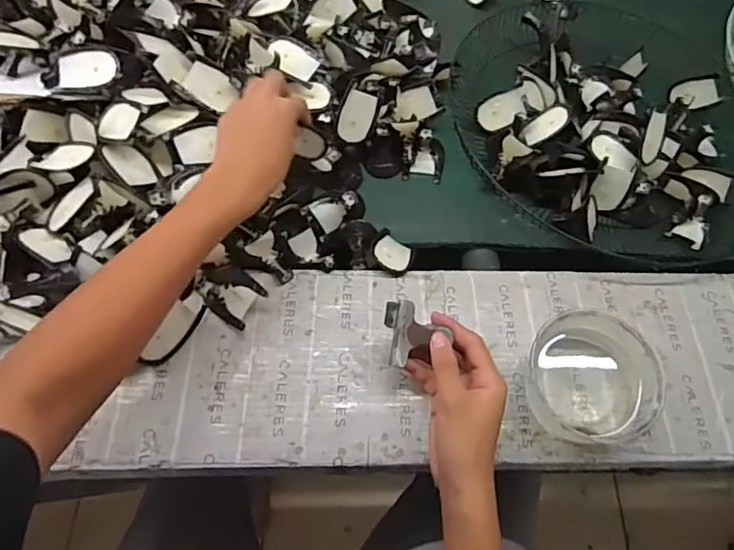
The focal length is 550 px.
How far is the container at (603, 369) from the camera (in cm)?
51.1
